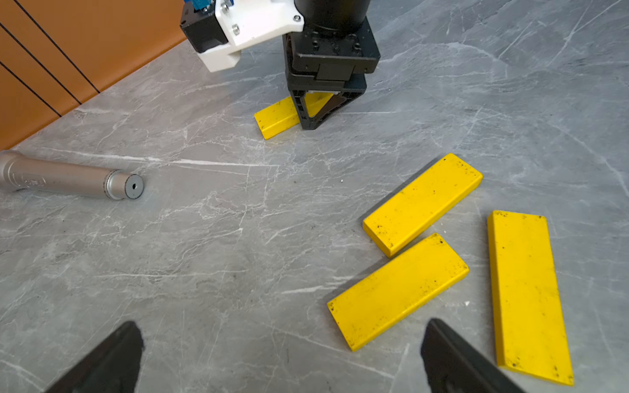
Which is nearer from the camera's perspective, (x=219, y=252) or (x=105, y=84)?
(x=219, y=252)

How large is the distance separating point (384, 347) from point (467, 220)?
0.349 feet

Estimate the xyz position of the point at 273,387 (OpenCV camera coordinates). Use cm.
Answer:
(-2.9, 11.7, 20.1)

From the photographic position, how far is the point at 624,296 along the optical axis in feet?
0.648

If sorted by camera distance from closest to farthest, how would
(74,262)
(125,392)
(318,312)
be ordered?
(125,392)
(318,312)
(74,262)

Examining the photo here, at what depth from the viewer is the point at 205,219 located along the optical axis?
27.2cm

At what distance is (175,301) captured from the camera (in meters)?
0.239

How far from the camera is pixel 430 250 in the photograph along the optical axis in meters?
0.213

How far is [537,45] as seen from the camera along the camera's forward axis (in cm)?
30.2

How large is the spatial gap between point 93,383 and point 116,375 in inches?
0.41

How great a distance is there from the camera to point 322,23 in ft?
0.677

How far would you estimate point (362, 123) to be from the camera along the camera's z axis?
11.57 inches

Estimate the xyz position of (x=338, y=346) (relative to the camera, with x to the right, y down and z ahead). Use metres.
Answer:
(0.015, 0.093, 0.207)

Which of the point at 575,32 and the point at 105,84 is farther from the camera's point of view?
the point at 105,84

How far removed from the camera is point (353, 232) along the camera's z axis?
0.797 ft

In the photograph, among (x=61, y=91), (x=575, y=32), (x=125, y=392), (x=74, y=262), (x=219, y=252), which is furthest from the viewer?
(x=61, y=91)

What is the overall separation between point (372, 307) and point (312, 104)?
177 millimetres

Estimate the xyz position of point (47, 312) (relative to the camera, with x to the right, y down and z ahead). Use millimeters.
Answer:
(-247, 100, 253)

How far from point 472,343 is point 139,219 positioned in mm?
297

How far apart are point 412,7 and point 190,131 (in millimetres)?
320

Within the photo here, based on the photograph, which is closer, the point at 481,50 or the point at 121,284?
the point at 121,284

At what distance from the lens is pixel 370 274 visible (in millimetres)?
211

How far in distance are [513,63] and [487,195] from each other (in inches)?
5.77
